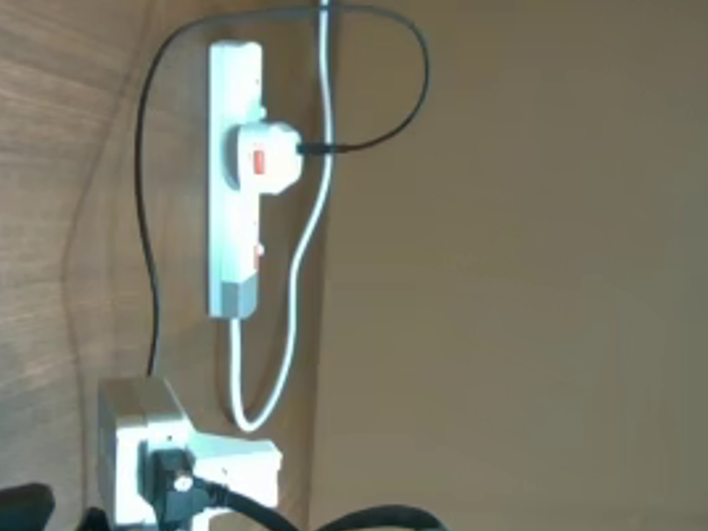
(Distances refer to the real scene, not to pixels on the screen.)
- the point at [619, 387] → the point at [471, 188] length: 28.7 cm.
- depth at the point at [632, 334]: 96.4 cm.
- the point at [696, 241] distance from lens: 94.0 cm.
